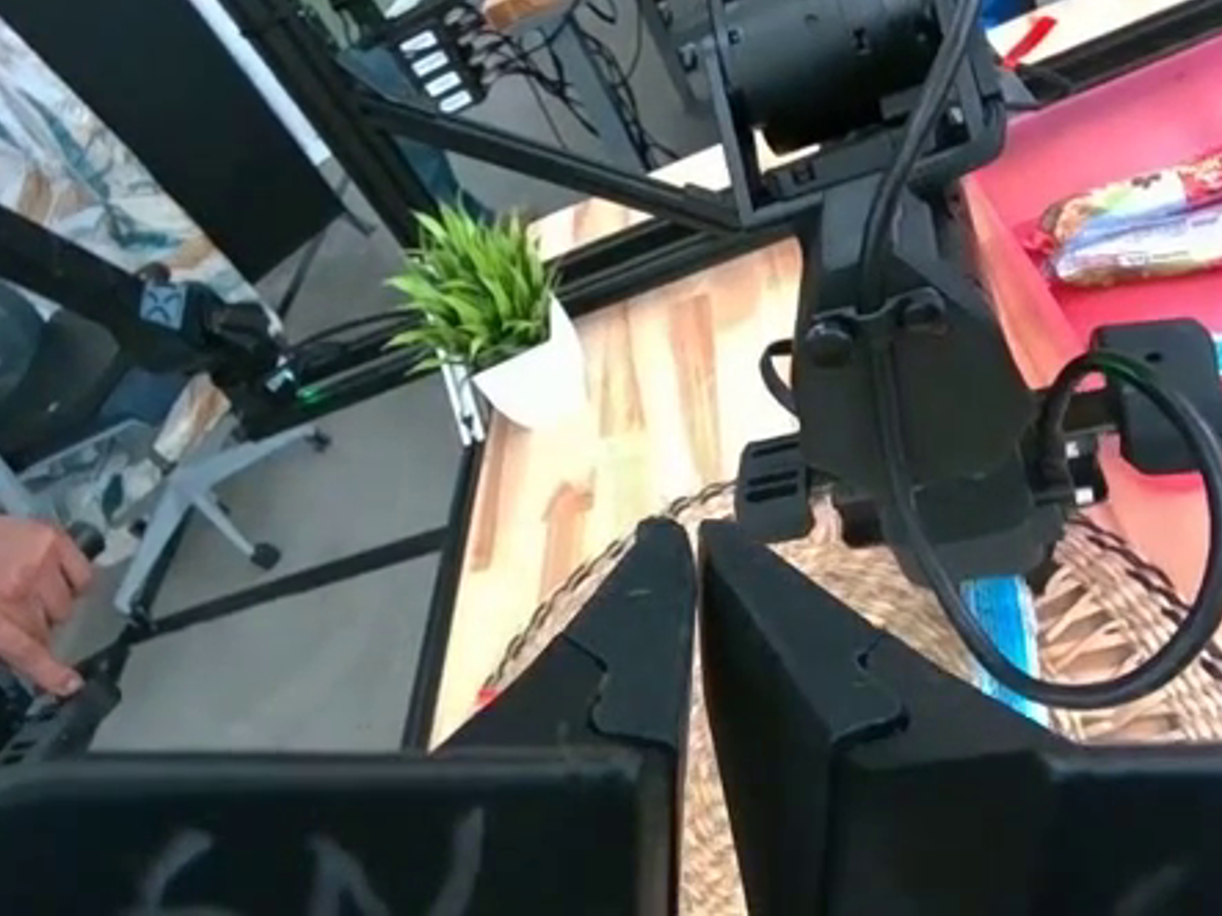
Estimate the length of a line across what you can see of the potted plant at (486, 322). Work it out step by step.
Real span ≈ 12.0 cm
Edges: (486, 224), (486, 398)
Span in the image = 398 - 224 = 174 px
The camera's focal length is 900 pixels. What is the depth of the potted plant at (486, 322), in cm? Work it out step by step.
Distance = focal length · real span / span in the image = 900 · 12.0 / 174 = 62.1 cm
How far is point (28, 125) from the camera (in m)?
2.550
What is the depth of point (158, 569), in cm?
235.3
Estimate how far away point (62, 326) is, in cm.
213.5
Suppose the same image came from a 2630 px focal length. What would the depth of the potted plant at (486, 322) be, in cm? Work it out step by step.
Distance = focal length · real span / span in the image = 2630 · 12.0 / 174 = 181.4 cm
